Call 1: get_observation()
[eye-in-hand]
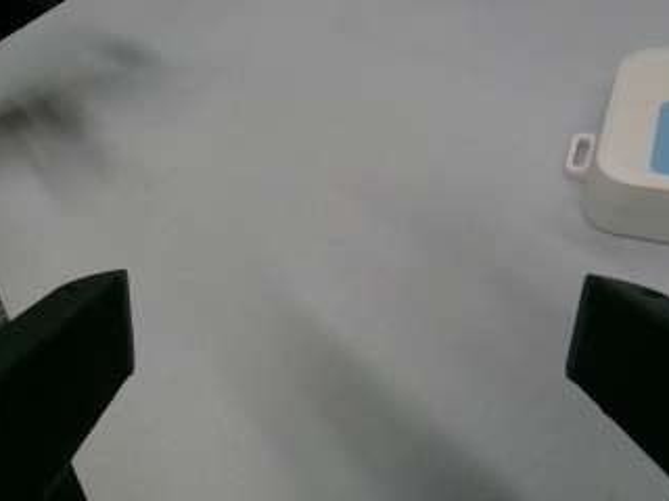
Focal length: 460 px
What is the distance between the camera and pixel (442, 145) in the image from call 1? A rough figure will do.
around 22cm
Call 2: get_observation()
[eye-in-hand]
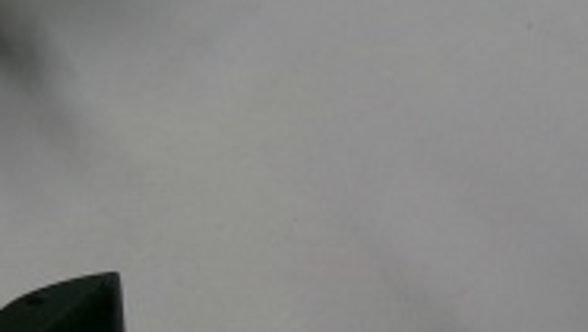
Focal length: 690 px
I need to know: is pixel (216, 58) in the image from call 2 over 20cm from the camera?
yes
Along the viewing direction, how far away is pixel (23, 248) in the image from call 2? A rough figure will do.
around 29cm
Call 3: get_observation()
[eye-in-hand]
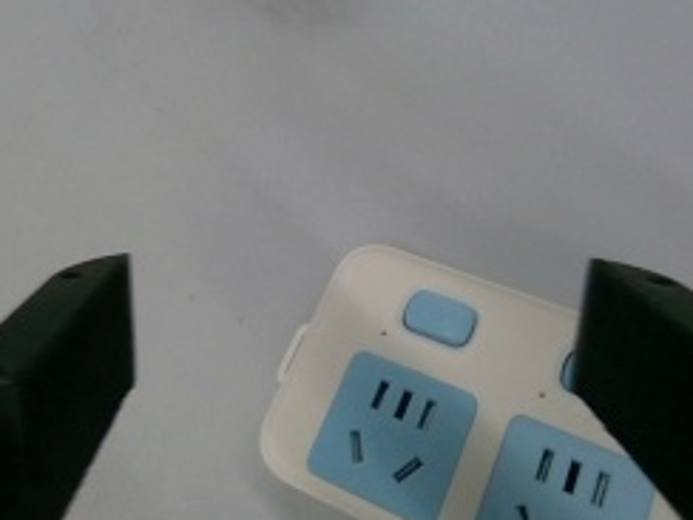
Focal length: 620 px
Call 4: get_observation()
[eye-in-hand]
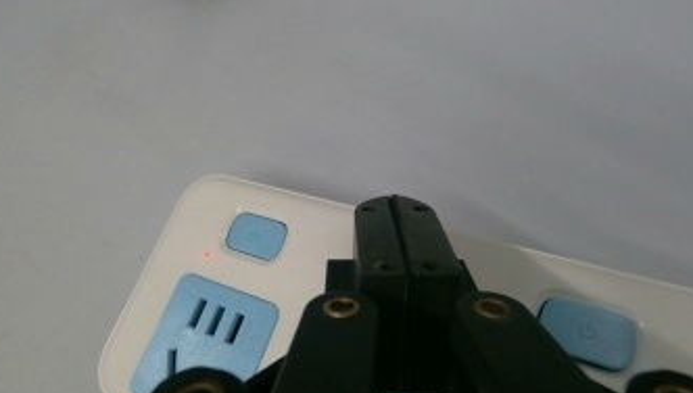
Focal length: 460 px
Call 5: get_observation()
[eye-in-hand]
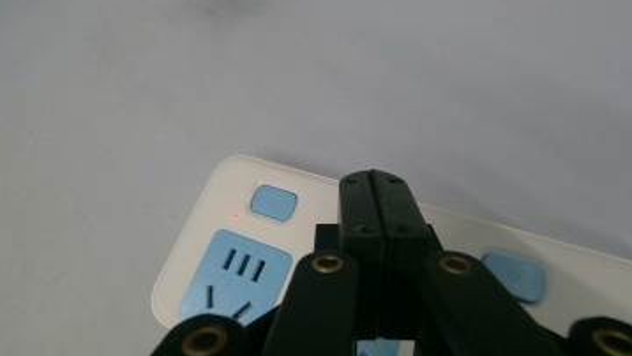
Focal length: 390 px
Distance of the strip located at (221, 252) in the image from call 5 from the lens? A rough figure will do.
around 14cm
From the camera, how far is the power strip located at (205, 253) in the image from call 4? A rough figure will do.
around 13cm
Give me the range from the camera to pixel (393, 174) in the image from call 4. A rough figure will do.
around 15cm
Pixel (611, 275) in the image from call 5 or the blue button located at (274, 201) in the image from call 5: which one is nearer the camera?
pixel (611, 275) in the image from call 5
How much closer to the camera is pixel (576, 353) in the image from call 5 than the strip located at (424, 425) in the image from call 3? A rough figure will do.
10cm
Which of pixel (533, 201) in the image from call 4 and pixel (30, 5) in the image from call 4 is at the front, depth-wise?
pixel (533, 201) in the image from call 4
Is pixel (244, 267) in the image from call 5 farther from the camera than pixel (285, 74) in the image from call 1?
no
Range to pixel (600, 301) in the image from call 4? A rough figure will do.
around 9cm
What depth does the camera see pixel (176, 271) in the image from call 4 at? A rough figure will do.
around 13cm
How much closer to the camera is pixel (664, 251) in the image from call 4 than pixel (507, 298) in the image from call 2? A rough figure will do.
8cm
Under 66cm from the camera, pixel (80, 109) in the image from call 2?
yes
